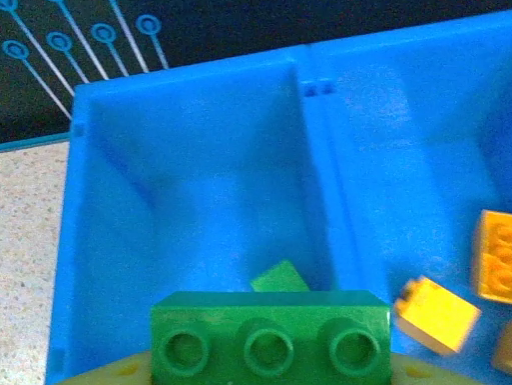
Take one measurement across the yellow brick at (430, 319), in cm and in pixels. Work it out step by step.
Real size ~ 3.9 cm
Edge pixels: (418, 341), (448, 291)
Size in pixels = sqrt((448 - 418)**2 + (341 - 291)**2) = 58 px
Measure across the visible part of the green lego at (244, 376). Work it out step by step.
Real size ~ 4.7 cm
Edge pixels: (152, 376), (389, 376)
Size in pixels = 389 - 152 = 237 px
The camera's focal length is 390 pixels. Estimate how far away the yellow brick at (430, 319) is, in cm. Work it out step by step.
Distance from the camera = focal length * real size / size in pixels = 390 * 3.9 / 58 = 26.2 cm
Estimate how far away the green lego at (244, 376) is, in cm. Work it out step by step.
Distance from the camera = focal length * real size / size in pixels = 390 * 4.7 / 237 = 7.7 cm
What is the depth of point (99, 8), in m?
0.288
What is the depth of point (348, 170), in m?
0.204
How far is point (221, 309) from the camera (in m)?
0.077
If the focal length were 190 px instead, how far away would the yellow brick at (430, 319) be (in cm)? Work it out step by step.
Distance from the camera = focal length * real size / size in pixels = 190 * 3.9 / 58 = 12.8 cm
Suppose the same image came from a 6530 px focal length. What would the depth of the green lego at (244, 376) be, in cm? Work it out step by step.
Distance from the camera = focal length * real size / size in pixels = 6530 * 4.7 / 237 = 129.5 cm
